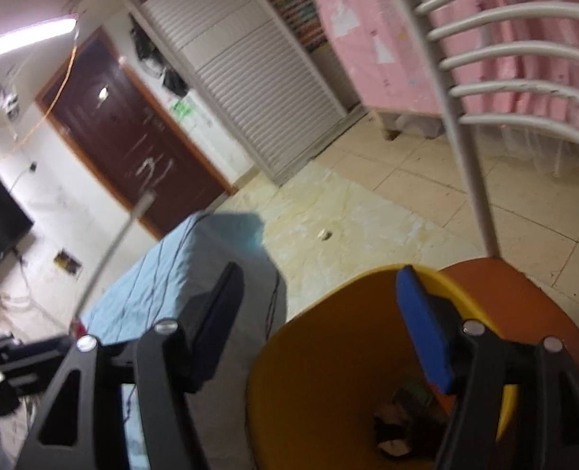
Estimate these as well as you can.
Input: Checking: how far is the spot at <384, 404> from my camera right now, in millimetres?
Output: 350 mm from the camera.
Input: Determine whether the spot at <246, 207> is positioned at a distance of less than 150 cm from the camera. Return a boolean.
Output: false
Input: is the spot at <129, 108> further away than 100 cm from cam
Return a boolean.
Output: true
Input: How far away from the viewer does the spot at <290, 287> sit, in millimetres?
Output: Estimated at 1349 mm.
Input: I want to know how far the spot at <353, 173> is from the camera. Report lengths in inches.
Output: About 64.6 in from the camera.
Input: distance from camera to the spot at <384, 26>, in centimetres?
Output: 95.2 cm, roughly.
